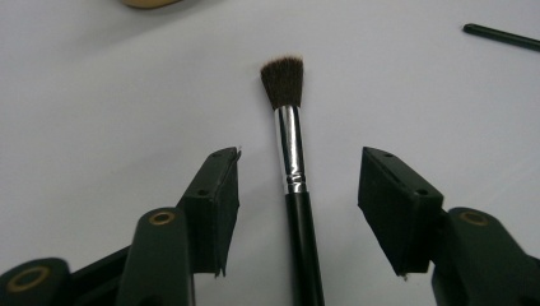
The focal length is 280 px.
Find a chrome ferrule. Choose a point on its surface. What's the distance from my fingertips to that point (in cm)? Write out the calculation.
Where the fingertips would meet: at (293, 170), depth ~ 11.4 cm
Chrome ferrule: at (285, 114), depth ~ 14.6 cm
Ahead = object depth - fingertip depth = 14.6 - 11.4 = 3.2 cm
Right of the fingertips ~ -0.1 cm
Down from the fingertips ~ -2.8 cm
Straight-line distance = sqrt(ahead**2 + right**2 + down**2) = sqrt(3.2**2 + (-0.1)**2 + (-2.8)**2) = 4.3 cm
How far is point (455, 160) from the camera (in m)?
0.148
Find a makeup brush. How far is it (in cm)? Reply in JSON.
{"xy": [282, 73], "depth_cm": 15.5}
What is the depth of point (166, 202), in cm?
13.2
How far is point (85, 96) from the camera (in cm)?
15.0
